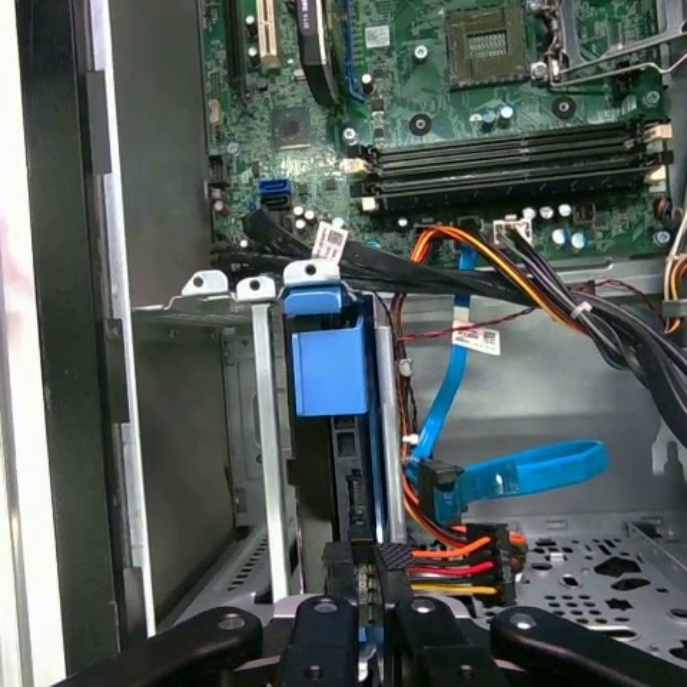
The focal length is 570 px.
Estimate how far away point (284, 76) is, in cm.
32.0
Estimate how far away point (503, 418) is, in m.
0.32
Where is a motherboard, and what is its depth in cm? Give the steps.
Pixel: (385, 120)
Endpoints: (208, 130), (669, 130)
Span in the image = 669 − 208 = 461 px
Actual span ≈ 24.2 cm
Depth = focal length × actual span ÷ span in the image = 570 × 24.2 ÷ 461 = 29.9 cm
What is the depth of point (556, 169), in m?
0.29
